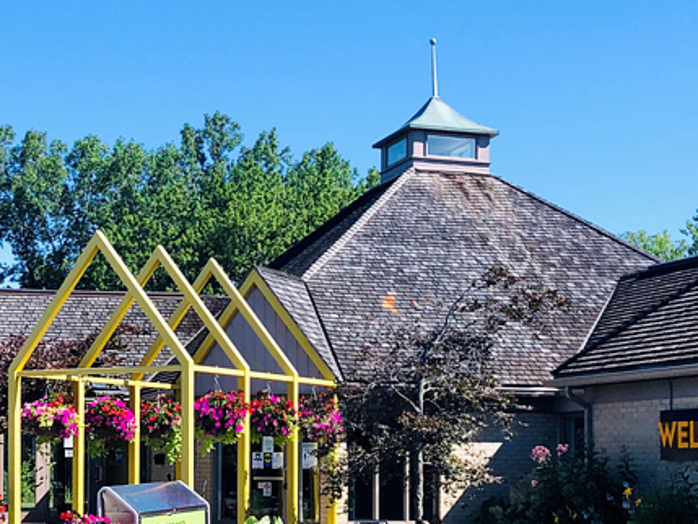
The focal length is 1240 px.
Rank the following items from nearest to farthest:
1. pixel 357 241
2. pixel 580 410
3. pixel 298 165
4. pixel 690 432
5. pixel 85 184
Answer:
1. pixel 690 432
2. pixel 580 410
3. pixel 357 241
4. pixel 85 184
5. pixel 298 165

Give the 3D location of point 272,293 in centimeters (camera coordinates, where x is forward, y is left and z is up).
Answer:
(2216, 137, -57)

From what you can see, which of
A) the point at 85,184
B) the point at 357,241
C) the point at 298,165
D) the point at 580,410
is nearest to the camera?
the point at 580,410

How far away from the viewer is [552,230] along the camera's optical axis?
28.7m

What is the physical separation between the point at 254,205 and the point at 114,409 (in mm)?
28689

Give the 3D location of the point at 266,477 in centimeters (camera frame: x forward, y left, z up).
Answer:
(2267, 153, -398)

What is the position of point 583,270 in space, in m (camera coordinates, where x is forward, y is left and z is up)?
(26.84, -4.99, -0.20)

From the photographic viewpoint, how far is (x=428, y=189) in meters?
29.5

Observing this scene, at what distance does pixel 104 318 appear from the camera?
28631mm

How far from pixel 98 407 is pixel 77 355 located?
3.00m

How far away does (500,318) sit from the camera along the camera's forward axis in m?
21.7

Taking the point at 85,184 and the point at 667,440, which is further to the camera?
the point at 85,184

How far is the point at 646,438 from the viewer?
1913 cm

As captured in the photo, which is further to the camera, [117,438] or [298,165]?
[298,165]

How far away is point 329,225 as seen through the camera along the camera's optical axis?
103ft

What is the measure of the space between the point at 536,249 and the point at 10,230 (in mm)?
34076

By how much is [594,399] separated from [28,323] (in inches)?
540

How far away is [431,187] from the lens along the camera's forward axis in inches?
1166

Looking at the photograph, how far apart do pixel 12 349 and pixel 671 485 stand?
36.1 feet

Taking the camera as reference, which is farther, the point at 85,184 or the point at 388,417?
the point at 85,184

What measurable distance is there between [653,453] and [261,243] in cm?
2858

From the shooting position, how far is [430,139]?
106 ft

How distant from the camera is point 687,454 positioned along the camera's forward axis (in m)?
18.0
